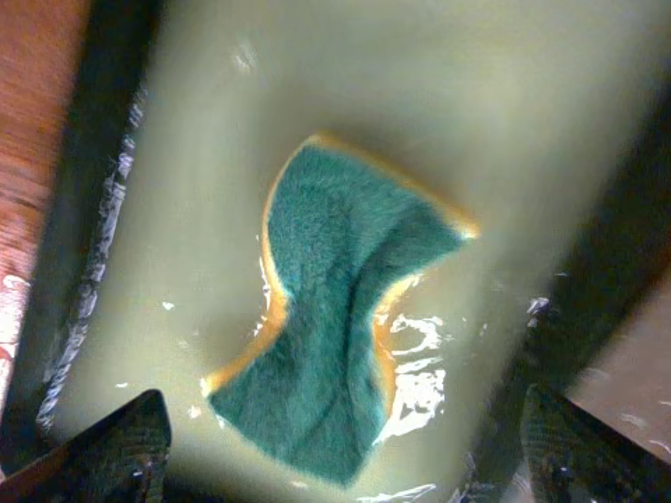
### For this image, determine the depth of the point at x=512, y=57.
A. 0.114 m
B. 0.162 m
B.

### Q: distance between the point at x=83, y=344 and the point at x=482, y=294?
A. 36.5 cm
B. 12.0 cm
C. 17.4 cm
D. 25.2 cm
C.

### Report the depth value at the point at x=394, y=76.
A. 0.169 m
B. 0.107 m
A.

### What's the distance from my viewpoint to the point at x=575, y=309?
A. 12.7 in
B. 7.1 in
B.

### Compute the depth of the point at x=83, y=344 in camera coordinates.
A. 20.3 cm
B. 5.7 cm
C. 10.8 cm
A.

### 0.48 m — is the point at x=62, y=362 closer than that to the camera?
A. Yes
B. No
A.

